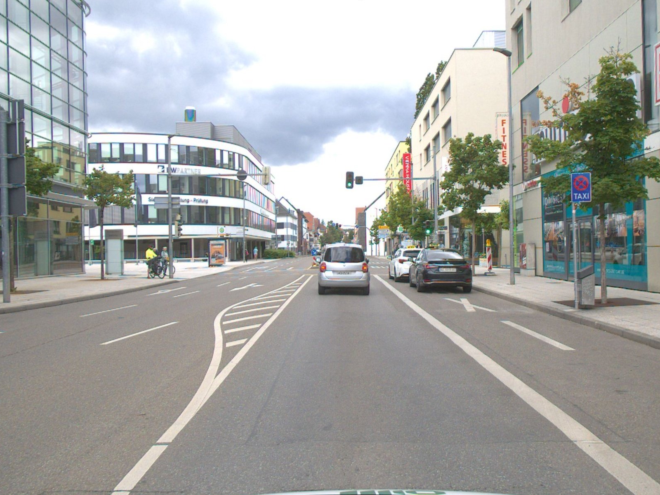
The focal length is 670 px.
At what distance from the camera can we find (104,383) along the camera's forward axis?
7430 mm

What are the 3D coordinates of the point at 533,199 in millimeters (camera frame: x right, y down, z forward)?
(9120, -2071, 29555)

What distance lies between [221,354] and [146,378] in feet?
5.67

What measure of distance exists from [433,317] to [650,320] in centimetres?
426

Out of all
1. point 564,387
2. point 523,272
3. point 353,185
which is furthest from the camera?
point 353,185

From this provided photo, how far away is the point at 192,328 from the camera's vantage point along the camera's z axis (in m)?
12.2

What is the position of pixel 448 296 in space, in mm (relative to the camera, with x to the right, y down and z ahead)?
(3639, 1438, 20395)

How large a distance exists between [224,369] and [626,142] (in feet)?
39.9

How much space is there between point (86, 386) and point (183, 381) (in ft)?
3.36

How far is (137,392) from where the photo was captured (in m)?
6.82

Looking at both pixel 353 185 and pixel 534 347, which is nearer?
pixel 534 347

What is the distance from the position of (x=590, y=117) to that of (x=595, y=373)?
29.0 ft

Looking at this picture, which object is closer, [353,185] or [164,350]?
[164,350]

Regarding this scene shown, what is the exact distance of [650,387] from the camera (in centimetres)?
706

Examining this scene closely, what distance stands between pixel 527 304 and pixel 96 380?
40.5 feet

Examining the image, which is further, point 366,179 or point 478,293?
point 366,179

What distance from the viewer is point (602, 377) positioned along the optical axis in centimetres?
765

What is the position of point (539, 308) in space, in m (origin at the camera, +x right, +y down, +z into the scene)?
(5.14, 1.43, 16.13)

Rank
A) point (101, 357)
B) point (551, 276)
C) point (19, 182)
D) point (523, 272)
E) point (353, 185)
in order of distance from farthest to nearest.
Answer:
point (353, 185), point (523, 272), point (551, 276), point (19, 182), point (101, 357)

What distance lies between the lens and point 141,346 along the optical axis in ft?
33.6

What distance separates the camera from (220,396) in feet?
21.9

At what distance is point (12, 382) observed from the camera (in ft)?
25.5

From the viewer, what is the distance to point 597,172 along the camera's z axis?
15.7 m
